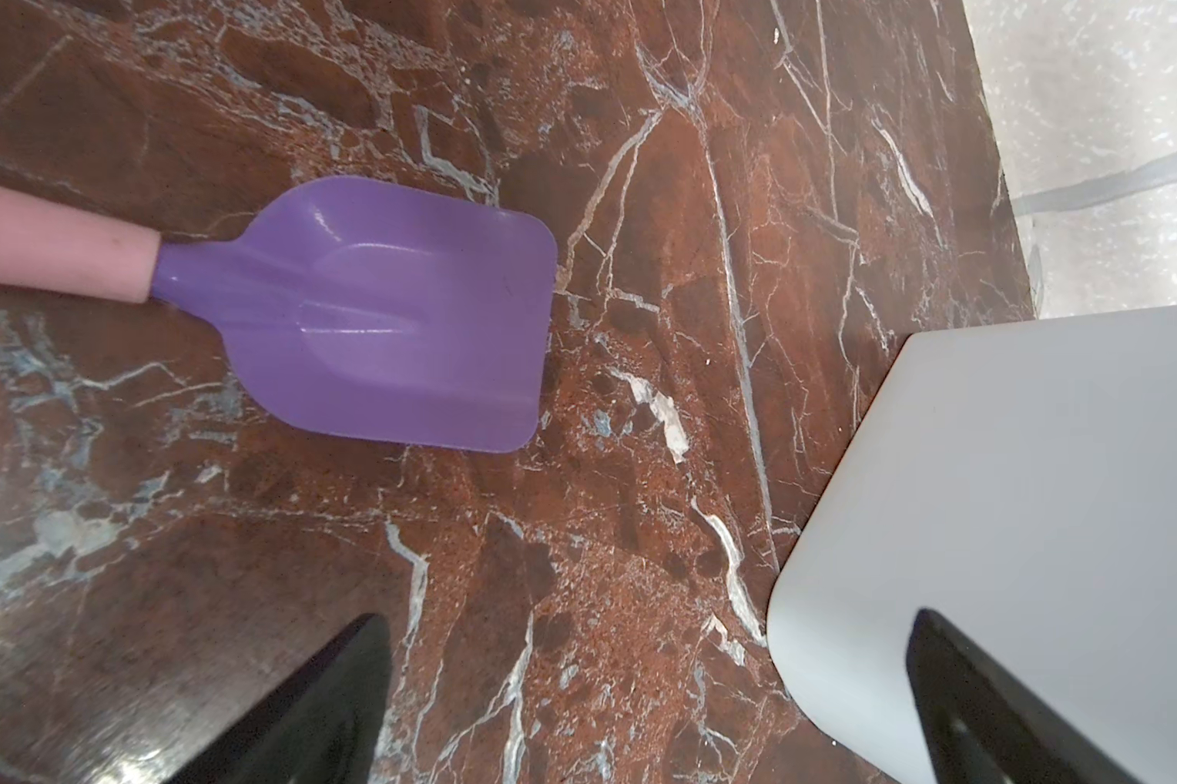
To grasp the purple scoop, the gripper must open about 0.068 metres.
